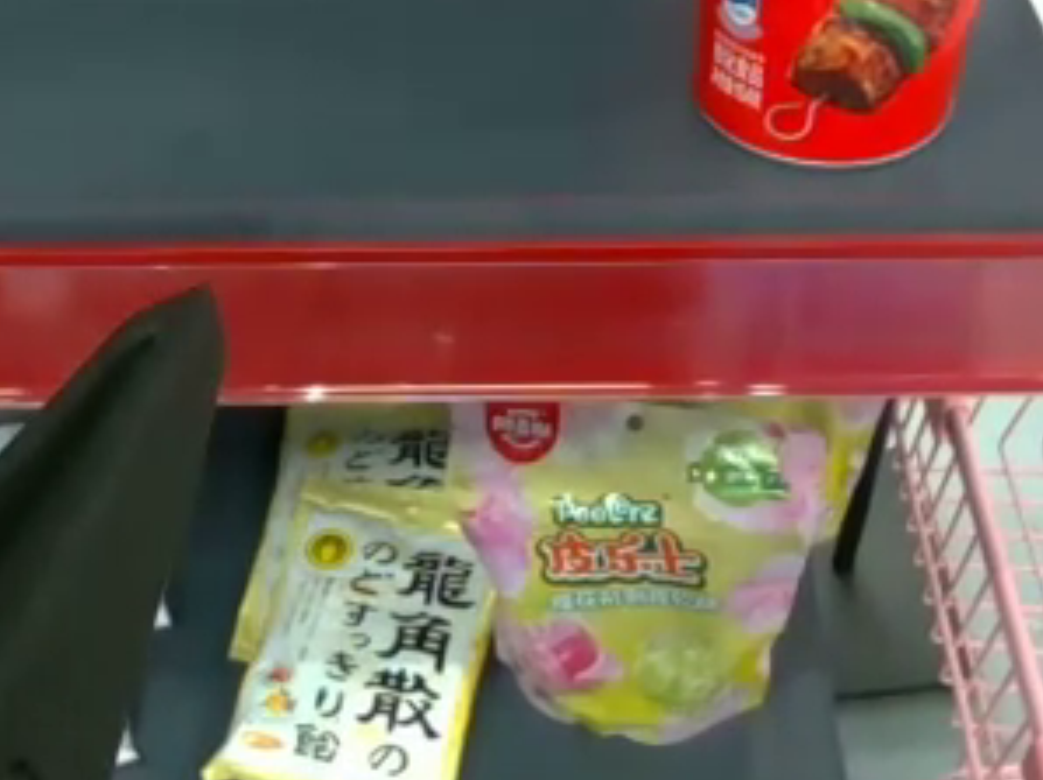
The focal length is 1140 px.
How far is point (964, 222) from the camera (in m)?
0.271
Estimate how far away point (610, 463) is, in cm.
52.0
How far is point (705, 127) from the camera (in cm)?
29.1
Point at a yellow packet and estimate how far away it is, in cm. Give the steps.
Position in the image: (649, 505)
Edge pixels: (488, 573), (799, 573)
Apparent size = 799 - 488 = 311 px
Physical size ≈ 15.1 cm
Distance = focal length * physical size / apparent size = 1140 * 15.1 / 311 = 55.4 cm
